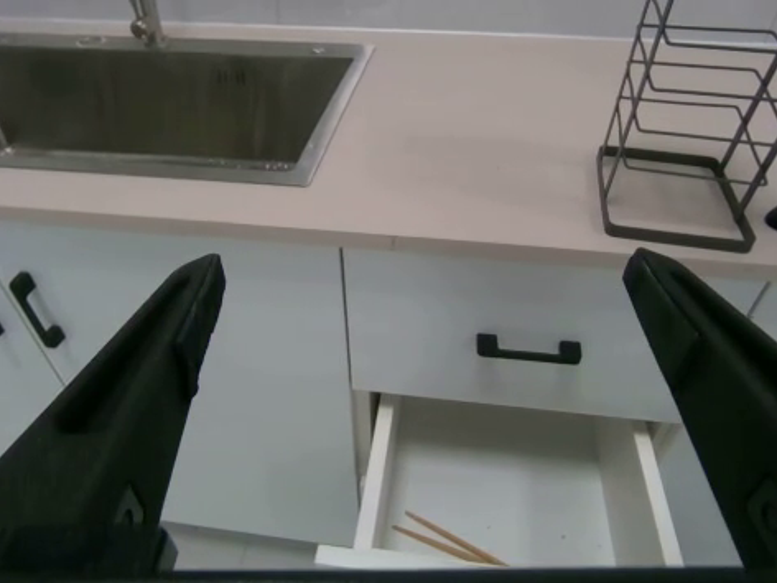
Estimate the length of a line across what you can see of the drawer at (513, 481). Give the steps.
Physical size ~ 31.8 cm
Edges: (366, 481), (660, 481)
Apparent size = 660 - 366 = 294 px
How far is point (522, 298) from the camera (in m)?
0.492
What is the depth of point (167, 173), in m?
0.517
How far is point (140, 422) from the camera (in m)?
0.084
